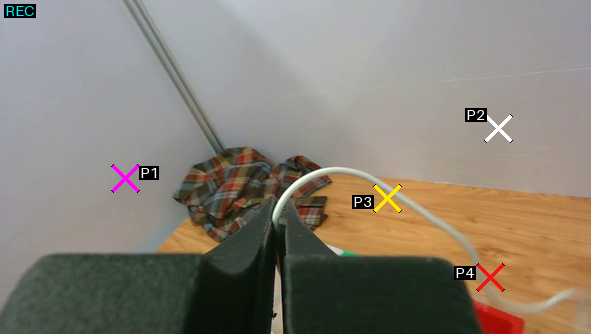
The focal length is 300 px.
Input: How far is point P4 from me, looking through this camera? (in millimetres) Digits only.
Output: 454
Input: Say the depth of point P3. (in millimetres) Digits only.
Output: 655
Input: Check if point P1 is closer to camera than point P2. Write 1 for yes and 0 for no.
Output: 0
